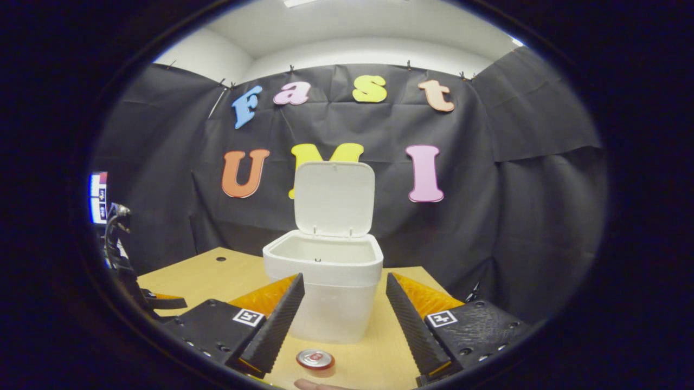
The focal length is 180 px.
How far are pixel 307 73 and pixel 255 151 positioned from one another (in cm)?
71.3

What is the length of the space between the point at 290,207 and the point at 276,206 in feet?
0.253

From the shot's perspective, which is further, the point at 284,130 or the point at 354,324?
the point at 284,130

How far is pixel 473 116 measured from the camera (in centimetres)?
66.9

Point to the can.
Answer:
[315, 358]

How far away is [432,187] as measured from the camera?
72.4cm

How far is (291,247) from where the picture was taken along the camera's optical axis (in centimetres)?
38.2

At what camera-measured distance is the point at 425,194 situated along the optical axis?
731 millimetres

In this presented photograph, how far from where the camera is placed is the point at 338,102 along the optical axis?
82.6cm

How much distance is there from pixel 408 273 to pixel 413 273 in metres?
0.026

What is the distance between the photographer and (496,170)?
65.4cm

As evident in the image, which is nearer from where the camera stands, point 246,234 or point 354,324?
point 354,324

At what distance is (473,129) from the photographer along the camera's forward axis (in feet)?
2.232

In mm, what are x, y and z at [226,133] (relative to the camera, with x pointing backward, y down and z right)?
(-849, -501, -815)

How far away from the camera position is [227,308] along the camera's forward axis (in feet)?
0.198

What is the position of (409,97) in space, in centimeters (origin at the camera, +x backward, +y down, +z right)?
(-76.4, -65.1, 33.4)

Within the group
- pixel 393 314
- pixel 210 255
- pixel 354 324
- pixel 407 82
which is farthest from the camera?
pixel 407 82

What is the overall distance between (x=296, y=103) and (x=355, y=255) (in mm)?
960
